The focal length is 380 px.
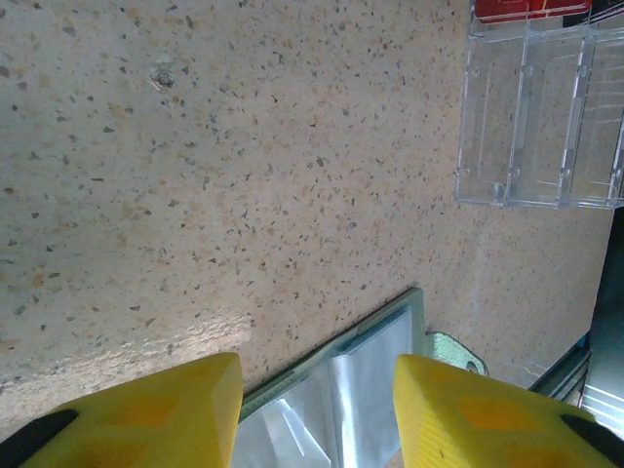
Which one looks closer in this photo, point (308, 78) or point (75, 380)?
point (75, 380)

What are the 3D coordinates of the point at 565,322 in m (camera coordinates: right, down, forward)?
(0.328, 0.115, 0.488)

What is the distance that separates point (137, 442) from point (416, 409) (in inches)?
1.95

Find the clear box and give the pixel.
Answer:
(536, 117)

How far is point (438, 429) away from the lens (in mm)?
61

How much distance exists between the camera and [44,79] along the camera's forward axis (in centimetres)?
10.1

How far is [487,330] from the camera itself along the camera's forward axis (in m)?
0.325

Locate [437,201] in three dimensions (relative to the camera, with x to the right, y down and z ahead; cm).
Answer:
(7.8, -2.0, 23.6)

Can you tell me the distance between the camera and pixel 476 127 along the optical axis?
0.248 m

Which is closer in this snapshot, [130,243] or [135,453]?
[135,453]

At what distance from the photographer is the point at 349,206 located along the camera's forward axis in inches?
7.31

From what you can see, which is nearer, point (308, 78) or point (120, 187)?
point (120, 187)

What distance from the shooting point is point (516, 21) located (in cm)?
22.8

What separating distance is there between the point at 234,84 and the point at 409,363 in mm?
109

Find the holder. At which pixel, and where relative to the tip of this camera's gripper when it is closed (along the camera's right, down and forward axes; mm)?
(366, 381), offset (27, 44, 108)

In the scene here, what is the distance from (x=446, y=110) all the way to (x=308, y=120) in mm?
106

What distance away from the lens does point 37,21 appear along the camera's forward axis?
97 millimetres

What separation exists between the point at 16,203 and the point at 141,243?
35 mm

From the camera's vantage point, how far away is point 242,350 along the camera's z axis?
0.160 m
